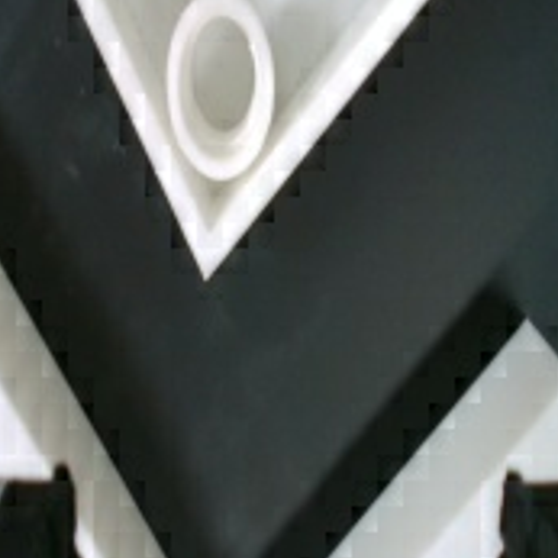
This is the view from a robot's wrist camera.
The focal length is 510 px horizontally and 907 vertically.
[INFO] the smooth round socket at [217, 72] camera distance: 17.7 centimetres
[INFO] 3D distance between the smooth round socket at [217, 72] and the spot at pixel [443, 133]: 8.3 centimetres
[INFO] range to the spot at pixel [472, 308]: 20.2 centimetres
